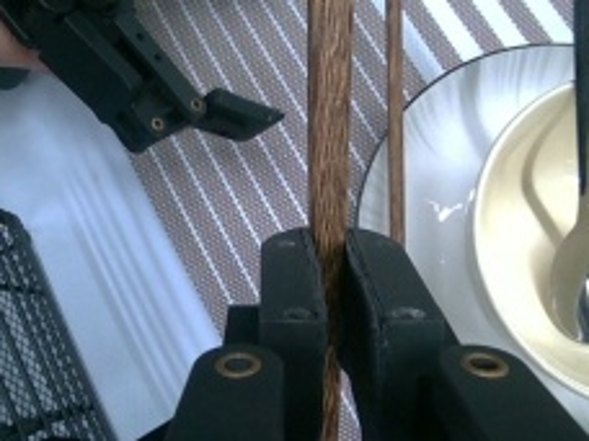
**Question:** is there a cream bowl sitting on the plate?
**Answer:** yes, on the right

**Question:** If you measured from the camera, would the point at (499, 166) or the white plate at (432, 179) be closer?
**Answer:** Out of the point at (499, 166) and the white plate at (432, 179), closest to the camera is the point at (499, 166).

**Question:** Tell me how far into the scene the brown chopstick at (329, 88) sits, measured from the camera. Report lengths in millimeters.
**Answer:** Relative to the camera, the brown chopstick at (329, 88) sits at a depth of 89 millimetres.

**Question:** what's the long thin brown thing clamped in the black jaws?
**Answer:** a wooden chopstick

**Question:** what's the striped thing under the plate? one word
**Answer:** placemat

